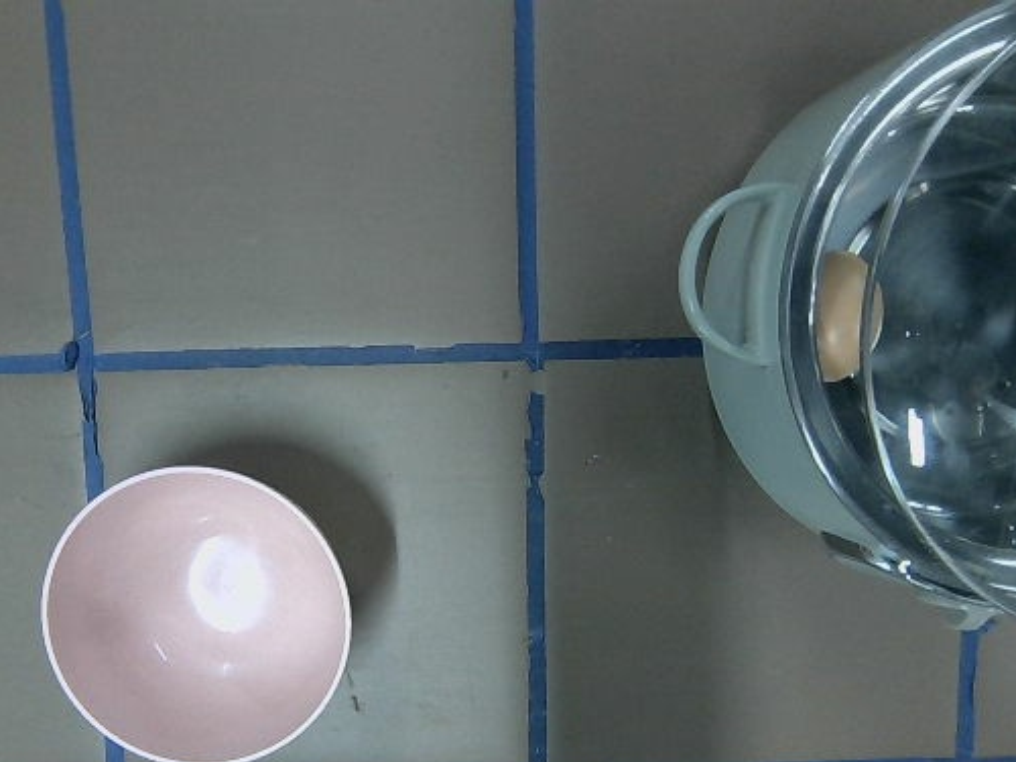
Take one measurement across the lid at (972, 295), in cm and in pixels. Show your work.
Actual size ≈ 20.2 cm
Edges: (972, 72), (972, 590)
Apparent size = 590 − 72 = 518 px
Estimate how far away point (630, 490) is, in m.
0.510
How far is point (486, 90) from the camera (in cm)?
48.2
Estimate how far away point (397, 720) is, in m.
0.530
